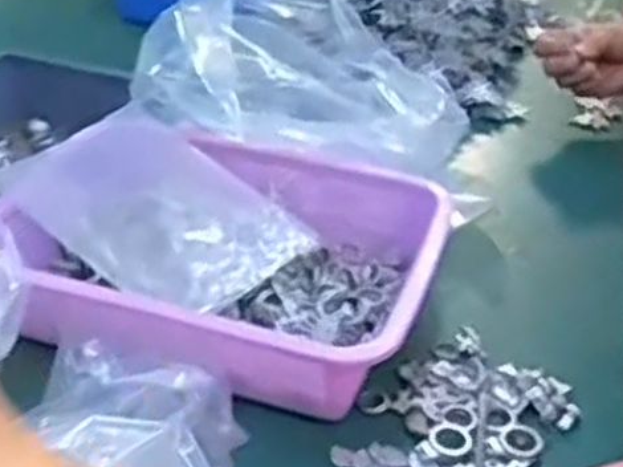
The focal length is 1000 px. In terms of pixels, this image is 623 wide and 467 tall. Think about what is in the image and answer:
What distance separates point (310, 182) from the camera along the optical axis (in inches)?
30.33

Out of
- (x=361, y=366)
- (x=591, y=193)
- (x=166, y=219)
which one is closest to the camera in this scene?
(x=361, y=366)

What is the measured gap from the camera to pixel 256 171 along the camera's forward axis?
773 mm

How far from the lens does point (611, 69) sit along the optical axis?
3.156ft

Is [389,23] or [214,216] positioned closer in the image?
[214,216]

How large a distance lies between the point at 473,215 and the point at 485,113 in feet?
0.700

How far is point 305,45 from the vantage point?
0.938 m

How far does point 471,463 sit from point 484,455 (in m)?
0.011

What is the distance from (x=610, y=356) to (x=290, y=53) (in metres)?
0.411

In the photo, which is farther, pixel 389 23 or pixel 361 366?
pixel 389 23

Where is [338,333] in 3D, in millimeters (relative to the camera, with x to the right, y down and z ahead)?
(18, 66, 670)

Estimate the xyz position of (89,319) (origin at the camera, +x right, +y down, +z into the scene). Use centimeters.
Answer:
(-13.8, 5.3, 62.5)

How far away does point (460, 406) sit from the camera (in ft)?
2.128

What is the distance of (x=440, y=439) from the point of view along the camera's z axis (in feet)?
2.047

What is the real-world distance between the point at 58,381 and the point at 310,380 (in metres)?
0.157

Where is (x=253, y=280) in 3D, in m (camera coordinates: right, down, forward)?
(-0.041, 0.033, 0.709)

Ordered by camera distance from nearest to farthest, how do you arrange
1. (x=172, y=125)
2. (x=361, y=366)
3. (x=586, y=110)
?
(x=361, y=366)
(x=172, y=125)
(x=586, y=110)

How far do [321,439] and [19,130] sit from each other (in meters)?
0.463

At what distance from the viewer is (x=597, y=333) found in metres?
0.729

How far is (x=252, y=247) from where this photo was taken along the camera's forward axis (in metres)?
0.729

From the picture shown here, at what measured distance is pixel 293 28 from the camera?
928 millimetres

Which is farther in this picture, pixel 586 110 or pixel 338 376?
pixel 586 110

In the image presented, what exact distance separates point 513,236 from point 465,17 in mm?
320
